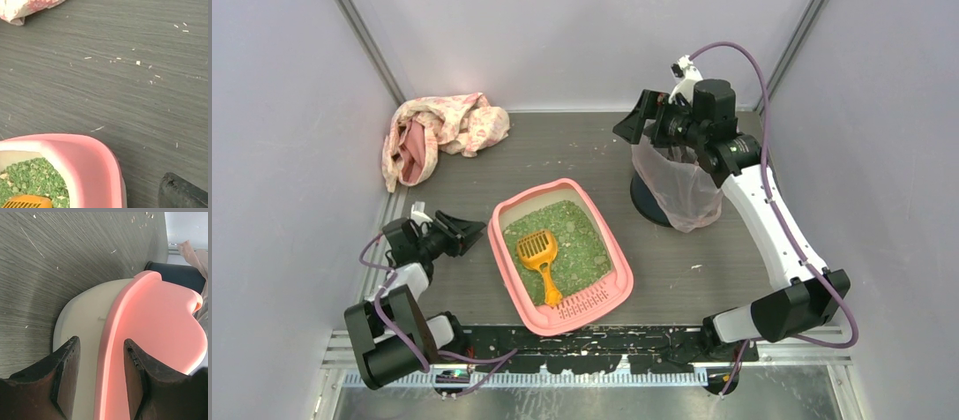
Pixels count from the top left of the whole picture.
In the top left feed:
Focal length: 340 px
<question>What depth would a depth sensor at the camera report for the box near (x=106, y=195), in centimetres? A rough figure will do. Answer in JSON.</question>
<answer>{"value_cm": 38}</answer>
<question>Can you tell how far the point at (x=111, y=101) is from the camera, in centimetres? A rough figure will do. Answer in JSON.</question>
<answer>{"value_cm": 54}</answer>
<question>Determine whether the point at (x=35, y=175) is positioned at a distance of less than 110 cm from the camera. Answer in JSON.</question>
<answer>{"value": true}</answer>
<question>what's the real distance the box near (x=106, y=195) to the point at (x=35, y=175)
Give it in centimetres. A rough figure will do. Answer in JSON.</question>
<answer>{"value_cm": 18}</answer>
